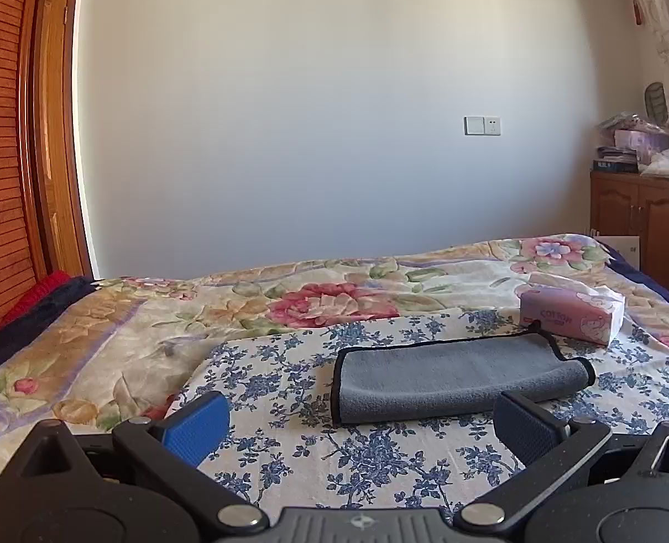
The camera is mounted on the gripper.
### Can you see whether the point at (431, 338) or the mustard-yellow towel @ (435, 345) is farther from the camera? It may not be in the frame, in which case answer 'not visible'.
not visible

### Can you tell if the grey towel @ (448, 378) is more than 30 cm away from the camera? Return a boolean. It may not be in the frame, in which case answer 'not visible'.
true

